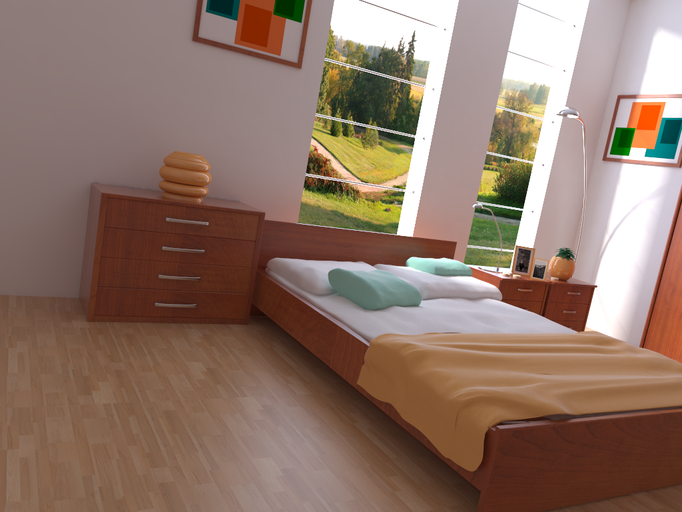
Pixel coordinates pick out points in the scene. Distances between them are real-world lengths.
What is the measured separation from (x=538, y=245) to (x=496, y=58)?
4.98 feet

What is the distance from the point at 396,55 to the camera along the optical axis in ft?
19.7

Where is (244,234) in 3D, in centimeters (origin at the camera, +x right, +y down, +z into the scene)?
(-50, -11, 309)

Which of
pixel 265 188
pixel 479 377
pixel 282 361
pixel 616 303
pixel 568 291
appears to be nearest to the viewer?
pixel 479 377

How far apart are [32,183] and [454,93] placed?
8.72 ft

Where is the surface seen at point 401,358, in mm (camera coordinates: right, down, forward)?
(213, 358, 2065)

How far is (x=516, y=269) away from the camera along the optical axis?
390cm

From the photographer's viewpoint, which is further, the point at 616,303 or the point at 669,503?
the point at 616,303

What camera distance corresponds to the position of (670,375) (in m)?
2.43

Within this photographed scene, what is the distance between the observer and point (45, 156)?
2934 millimetres

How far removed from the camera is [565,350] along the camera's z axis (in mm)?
2491

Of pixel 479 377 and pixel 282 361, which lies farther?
pixel 282 361

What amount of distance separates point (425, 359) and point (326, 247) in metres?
1.57

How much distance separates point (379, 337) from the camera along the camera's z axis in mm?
2251

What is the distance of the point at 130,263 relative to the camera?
2.85 metres

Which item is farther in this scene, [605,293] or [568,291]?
[605,293]

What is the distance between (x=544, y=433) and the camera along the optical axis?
1.74 meters

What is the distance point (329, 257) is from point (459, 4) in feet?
6.24

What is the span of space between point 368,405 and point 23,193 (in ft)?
6.51

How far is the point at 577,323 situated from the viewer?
13.4 ft

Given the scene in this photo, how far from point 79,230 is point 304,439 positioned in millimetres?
1803

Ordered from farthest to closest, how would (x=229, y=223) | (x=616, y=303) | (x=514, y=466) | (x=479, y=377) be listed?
1. (x=616, y=303)
2. (x=229, y=223)
3. (x=479, y=377)
4. (x=514, y=466)

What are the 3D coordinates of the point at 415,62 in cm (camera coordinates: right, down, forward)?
(77, -199, 608)
